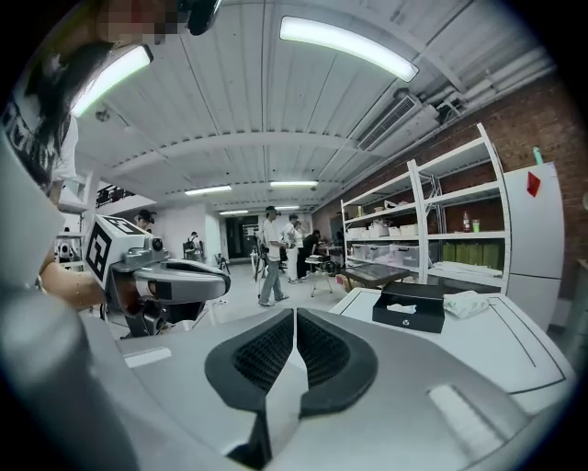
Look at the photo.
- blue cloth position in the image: not visible
